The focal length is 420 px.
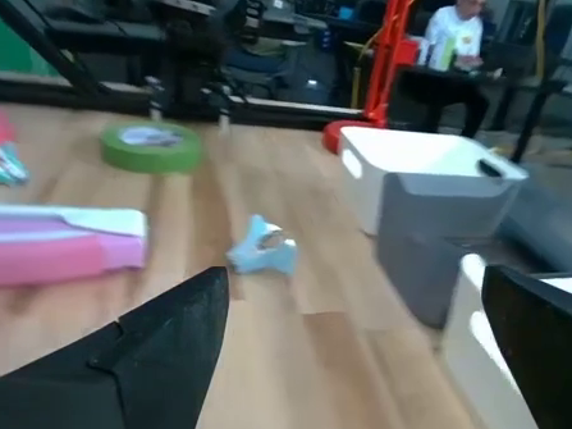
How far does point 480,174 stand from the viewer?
0.531 meters

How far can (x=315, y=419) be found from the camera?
251 millimetres

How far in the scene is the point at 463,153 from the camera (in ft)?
1.814

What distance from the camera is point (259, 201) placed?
48.9 cm

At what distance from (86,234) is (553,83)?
12.800ft

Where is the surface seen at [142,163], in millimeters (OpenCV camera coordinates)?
(-170, -61, 510)

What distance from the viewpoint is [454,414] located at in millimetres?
263

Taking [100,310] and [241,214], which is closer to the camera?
[100,310]

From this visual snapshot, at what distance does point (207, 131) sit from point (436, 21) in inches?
100.07

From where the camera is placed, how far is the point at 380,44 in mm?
638

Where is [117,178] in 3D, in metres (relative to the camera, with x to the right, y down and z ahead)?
(-0.192, -0.041, 0.490)

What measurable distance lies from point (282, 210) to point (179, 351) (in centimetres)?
40.1

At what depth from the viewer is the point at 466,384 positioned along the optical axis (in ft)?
0.875

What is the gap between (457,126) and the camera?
350.3 cm

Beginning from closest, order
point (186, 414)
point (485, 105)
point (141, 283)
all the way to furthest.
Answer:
1. point (186, 414)
2. point (141, 283)
3. point (485, 105)

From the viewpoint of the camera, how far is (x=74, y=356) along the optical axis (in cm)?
6.4

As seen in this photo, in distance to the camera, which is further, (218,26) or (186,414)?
(218,26)

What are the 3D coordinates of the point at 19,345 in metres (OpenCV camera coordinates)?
(-0.167, 0.082, 0.276)

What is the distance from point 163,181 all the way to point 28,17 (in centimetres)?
37.0

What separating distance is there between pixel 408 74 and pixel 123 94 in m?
2.839

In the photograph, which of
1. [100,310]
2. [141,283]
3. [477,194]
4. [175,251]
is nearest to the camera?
[100,310]

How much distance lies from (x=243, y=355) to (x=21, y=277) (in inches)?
6.77

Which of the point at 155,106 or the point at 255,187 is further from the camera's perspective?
the point at 155,106
